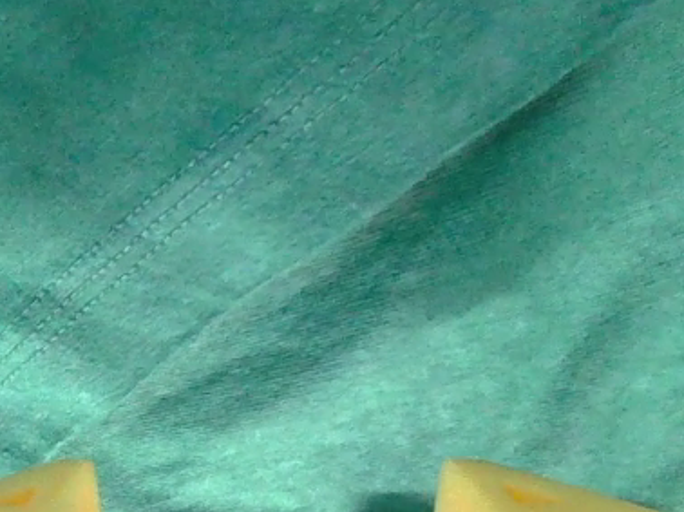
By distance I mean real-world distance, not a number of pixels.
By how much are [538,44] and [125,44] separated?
60mm

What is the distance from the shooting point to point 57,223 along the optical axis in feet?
0.383

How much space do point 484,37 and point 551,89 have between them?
0.013m

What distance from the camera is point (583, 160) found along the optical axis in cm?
11.0

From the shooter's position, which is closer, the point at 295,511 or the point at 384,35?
the point at 384,35

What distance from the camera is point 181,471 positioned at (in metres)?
0.139

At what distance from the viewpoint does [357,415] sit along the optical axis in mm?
131

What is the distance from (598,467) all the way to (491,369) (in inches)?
1.12

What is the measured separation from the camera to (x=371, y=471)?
0.137 meters

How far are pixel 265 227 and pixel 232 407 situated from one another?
38 millimetres

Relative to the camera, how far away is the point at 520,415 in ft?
0.427

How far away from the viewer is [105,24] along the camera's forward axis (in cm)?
10.2

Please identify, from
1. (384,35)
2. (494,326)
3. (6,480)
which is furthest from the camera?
(494,326)

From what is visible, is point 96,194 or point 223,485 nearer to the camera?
point 96,194

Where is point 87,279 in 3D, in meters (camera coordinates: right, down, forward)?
(-0.045, 0.004, 0.121)

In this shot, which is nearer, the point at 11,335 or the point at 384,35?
the point at 384,35

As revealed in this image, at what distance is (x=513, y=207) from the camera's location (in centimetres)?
11.4

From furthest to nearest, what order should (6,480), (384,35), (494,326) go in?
(494,326)
(384,35)
(6,480)

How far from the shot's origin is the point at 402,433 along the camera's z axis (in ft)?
0.436

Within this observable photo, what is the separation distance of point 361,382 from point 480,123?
5.0cm

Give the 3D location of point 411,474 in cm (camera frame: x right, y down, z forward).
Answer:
(1.3, 4.1, 13.7)

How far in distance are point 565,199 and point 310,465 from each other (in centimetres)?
6.7

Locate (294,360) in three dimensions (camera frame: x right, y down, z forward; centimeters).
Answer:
(-0.9, 1.9, 12.7)
